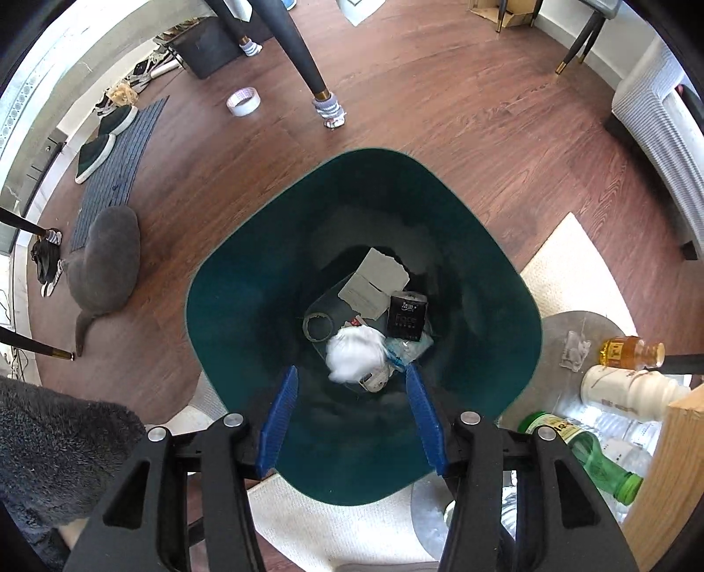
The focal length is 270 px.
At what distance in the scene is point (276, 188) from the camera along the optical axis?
49.4 cm

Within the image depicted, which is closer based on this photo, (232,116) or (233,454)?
(233,454)

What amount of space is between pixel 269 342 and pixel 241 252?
0.461 feet

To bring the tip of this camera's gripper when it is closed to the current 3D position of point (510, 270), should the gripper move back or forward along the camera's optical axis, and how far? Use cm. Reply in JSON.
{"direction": "forward", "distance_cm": 3.8}

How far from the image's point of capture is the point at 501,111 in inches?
18.92

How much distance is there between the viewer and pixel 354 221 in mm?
302

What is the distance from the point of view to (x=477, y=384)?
21.6 centimetres

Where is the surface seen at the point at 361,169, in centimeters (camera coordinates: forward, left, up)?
(20.1, -0.8, 10.3)

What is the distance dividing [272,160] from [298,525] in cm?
77.0

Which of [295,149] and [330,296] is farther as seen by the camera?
[295,149]

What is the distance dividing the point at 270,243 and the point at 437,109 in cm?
53.8

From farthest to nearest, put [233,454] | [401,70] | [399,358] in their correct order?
1. [401,70]
2. [399,358]
3. [233,454]

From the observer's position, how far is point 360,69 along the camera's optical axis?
52.7 centimetres

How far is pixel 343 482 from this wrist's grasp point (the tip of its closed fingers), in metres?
0.12

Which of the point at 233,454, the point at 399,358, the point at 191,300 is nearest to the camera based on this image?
the point at 233,454

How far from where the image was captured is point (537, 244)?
43.6 cm

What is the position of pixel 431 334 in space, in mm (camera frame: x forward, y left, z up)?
(415, -128, -60)

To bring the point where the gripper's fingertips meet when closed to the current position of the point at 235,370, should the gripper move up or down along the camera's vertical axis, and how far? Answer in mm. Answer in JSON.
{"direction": "down", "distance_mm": 26}

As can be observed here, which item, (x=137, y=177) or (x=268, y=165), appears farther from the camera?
(x=137, y=177)

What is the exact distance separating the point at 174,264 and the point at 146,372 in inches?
10.22

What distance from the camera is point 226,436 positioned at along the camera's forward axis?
0.220 feet

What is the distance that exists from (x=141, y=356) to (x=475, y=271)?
0.67 metres

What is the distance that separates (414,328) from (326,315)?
14.2 cm

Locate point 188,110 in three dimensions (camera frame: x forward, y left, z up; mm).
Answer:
(569, 501, 575)

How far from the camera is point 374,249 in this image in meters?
0.39

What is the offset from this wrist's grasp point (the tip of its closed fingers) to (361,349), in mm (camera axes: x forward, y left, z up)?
(267, -13, -41)

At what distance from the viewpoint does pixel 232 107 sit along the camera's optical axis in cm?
50.9
